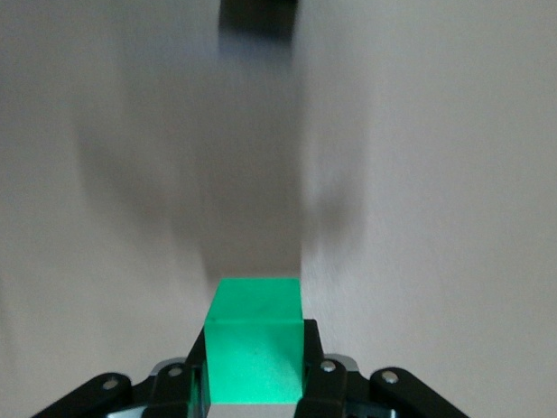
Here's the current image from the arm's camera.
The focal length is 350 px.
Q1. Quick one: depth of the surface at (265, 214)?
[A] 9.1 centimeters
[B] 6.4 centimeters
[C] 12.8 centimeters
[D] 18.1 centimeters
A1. D

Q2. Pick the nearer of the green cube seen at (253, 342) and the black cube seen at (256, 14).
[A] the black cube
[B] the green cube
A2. B

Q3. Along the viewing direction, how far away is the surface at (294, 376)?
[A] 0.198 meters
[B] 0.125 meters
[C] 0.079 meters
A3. B

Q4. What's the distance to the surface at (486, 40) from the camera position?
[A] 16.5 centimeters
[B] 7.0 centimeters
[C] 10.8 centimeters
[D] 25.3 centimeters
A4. A

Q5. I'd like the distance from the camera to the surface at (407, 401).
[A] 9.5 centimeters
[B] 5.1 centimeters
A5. A

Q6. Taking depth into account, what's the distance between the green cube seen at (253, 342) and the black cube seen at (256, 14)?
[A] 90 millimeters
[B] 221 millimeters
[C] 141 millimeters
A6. C

